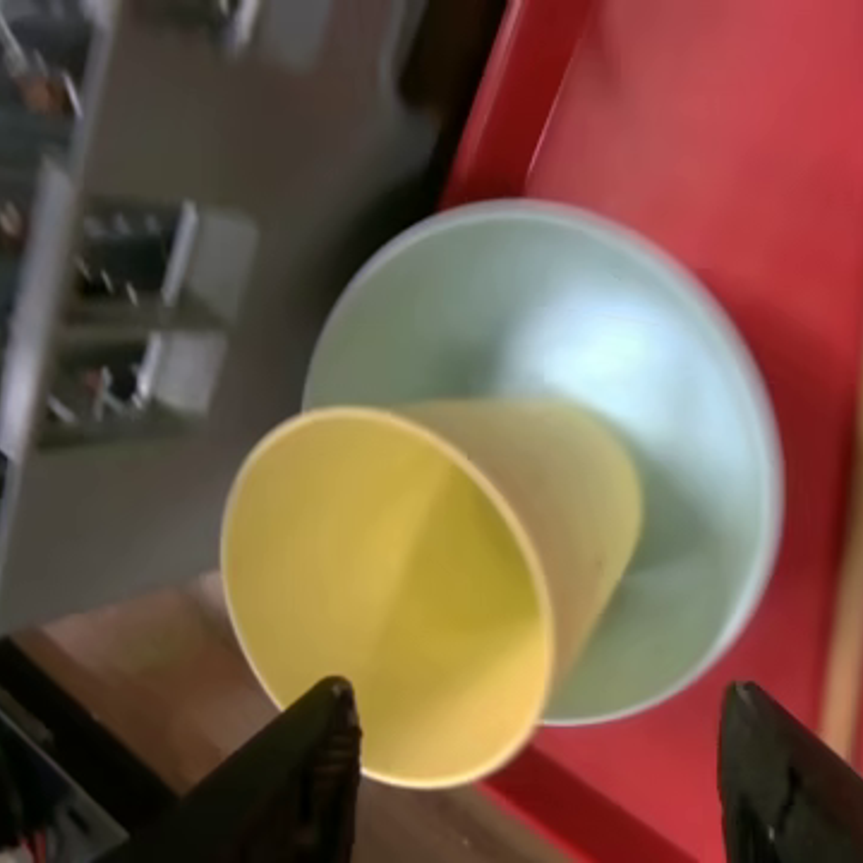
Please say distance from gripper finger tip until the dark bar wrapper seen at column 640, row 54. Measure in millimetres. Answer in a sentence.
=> This photo doesn't show any dark bar wrapper.
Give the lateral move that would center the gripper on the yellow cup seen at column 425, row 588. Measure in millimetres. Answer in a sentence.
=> To line the gripper up with the yellow cup seen at column 425, row 588, it needs to move 28 mm left.
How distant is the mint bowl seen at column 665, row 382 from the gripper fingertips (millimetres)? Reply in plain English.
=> Distance from the fingertips to the mint bowl seen at column 665, row 382: 120 mm.
